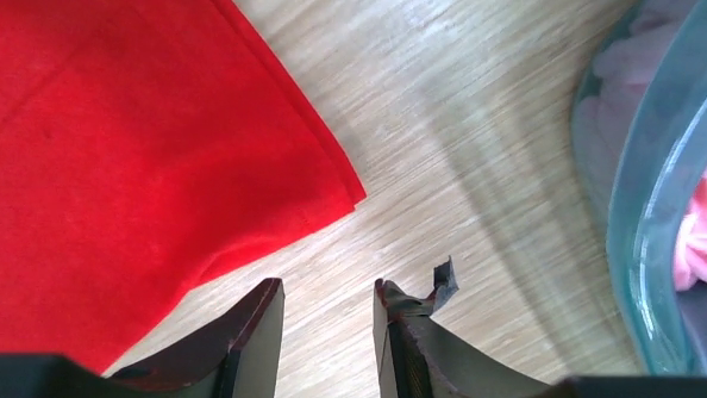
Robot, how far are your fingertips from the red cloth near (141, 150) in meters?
around 0.090 metres
